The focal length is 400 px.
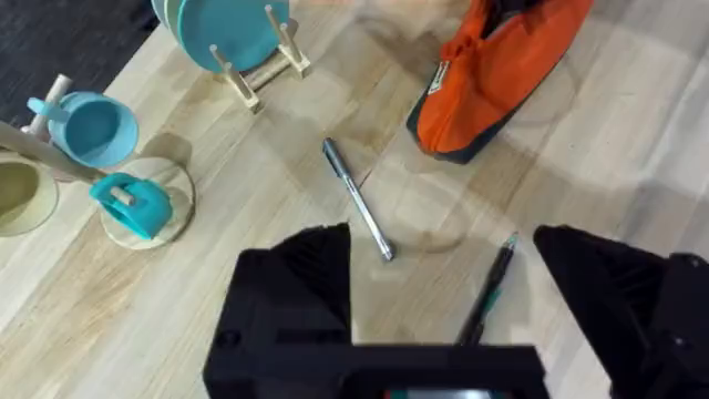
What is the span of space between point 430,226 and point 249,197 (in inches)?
7.42

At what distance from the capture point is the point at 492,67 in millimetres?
342

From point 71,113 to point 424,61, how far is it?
0.331m

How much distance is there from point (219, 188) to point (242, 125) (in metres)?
0.074

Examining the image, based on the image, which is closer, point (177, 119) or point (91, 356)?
point (91, 356)

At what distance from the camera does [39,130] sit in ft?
0.949

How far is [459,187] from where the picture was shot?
1.329ft

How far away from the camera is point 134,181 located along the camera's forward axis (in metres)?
0.350

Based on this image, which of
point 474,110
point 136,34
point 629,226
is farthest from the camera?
point 136,34

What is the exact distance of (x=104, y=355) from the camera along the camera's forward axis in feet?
1.312

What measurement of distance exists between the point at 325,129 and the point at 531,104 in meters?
0.216

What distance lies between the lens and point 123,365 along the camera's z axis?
39.6 cm

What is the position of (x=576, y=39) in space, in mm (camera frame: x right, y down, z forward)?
(240, -175, 429)

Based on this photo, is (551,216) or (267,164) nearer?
(551,216)

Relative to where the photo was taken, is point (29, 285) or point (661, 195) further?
point (29, 285)

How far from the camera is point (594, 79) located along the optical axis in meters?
0.418

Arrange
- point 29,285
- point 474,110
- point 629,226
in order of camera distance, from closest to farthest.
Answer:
point 474,110, point 629,226, point 29,285

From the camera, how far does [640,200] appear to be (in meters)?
0.386

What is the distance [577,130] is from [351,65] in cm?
24.4

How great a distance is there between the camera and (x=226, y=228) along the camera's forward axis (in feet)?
1.371

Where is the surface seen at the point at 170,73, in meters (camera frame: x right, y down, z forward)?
(-0.209, -0.150, 0.466)

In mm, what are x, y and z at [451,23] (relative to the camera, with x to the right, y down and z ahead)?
(111, -199, 447)

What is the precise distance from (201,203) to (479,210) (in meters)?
0.286
